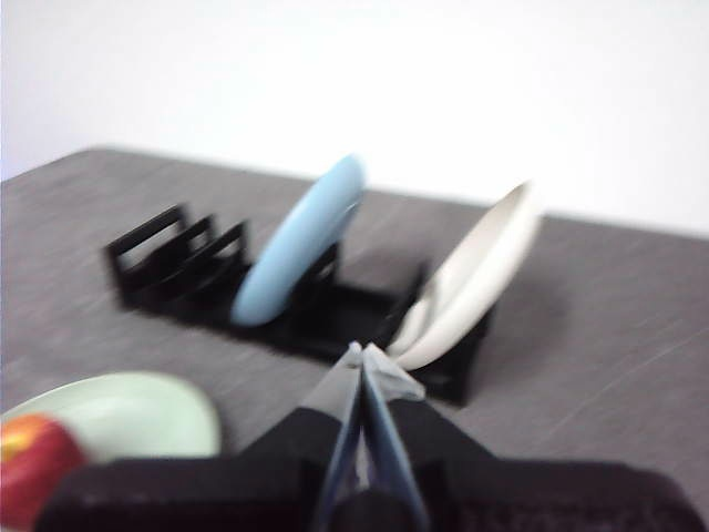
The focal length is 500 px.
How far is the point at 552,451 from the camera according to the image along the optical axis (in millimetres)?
399

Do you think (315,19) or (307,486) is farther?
(315,19)

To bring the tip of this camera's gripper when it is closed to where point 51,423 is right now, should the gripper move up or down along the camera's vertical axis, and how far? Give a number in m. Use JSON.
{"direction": "down", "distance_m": 0.085}

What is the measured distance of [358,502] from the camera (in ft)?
0.274

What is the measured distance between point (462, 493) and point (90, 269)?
2.224ft

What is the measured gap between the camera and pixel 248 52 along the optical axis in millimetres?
803

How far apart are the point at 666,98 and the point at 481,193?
0.268m

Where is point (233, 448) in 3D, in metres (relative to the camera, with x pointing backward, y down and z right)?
(-0.407, 0.149, -0.105)

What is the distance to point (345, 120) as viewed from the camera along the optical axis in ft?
2.640

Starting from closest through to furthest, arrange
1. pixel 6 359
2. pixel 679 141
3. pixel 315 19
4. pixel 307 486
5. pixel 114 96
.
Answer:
1. pixel 307 486
2. pixel 6 359
3. pixel 679 141
4. pixel 315 19
5. pixel 114 96

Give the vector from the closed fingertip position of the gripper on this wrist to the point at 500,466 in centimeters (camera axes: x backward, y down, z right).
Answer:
(7.6, -0.3, 1.6)

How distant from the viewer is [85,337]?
0.521 metres

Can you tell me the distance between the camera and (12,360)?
492 millimetres

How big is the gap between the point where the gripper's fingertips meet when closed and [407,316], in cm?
38.9

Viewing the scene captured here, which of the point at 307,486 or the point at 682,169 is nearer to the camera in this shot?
the point at 307,486

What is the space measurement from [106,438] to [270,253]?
20.4 cm

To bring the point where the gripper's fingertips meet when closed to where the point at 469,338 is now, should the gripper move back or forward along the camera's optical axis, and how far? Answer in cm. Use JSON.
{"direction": "forward", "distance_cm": 28.9}

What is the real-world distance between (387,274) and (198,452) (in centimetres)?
31.3

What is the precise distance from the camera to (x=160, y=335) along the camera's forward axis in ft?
1.721

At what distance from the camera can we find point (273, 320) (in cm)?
50.4

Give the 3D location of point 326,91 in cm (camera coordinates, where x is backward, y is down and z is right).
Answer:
(-79.1, -27.4, -5.9)

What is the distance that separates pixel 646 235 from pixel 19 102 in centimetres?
117.0

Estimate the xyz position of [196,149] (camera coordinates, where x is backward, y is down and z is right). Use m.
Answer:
(-0.932, -0.215, -0.310)

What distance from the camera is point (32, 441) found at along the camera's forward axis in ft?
1.090

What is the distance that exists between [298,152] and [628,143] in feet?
1.660

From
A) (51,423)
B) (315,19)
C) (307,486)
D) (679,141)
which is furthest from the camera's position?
(315,19)

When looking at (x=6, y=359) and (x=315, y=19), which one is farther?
(x=315, y=19)
